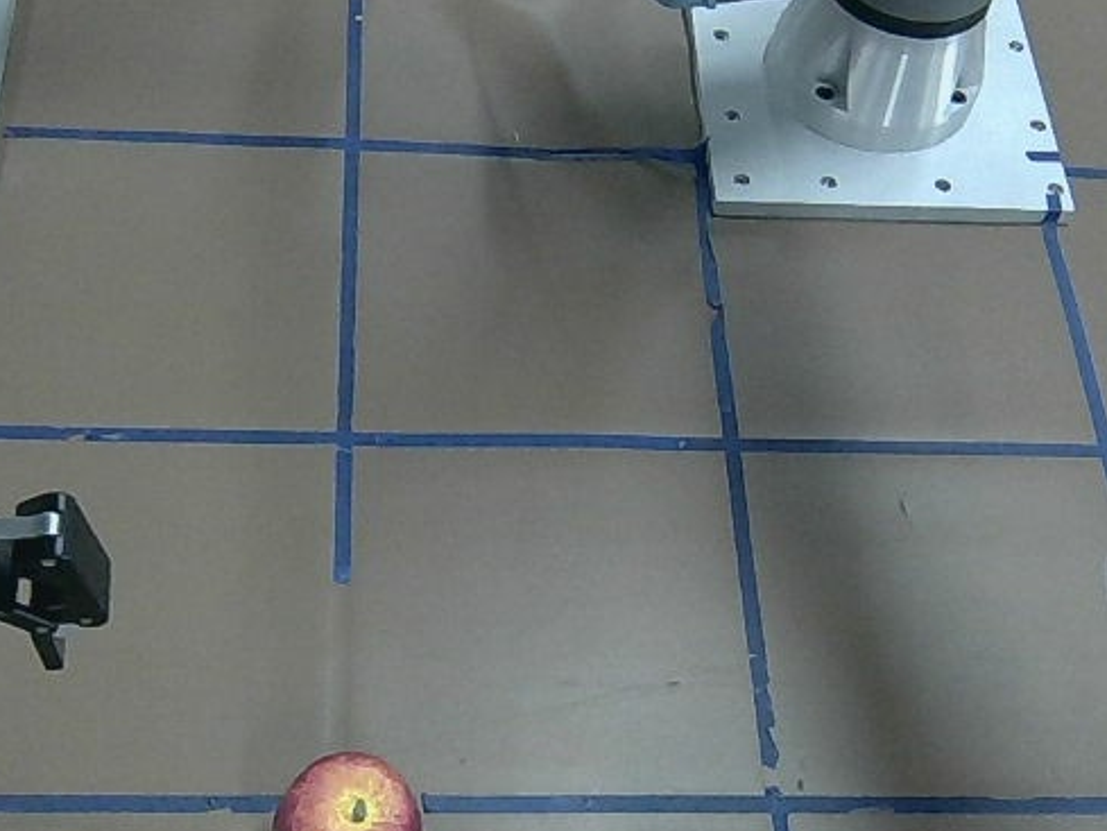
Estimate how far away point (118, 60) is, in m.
1.12
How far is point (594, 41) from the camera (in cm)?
114.7
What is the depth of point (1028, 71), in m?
1.15
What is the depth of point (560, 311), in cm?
103.2
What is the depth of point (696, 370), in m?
1.01
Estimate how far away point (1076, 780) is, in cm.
87.6
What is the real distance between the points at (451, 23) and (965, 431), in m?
0.48
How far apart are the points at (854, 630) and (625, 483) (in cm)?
16.2
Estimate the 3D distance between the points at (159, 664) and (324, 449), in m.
0.17
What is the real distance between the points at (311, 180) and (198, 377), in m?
0.18
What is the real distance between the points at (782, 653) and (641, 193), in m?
0.36
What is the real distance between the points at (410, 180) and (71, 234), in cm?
23.2
